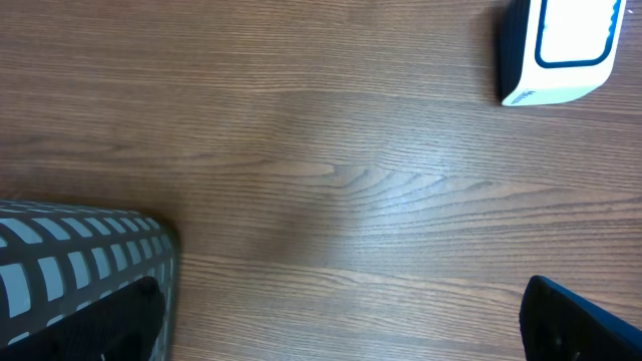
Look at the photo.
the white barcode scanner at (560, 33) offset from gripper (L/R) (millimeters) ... 229 to the right
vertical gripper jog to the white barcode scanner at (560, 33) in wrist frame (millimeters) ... 64 up
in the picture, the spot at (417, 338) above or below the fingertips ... below
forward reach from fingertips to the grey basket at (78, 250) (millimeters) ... 94
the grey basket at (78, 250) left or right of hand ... left
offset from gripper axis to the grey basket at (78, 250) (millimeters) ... 155 to the left, 58 down
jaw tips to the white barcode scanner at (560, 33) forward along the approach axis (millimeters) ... 271
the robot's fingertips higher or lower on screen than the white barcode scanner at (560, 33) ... lower
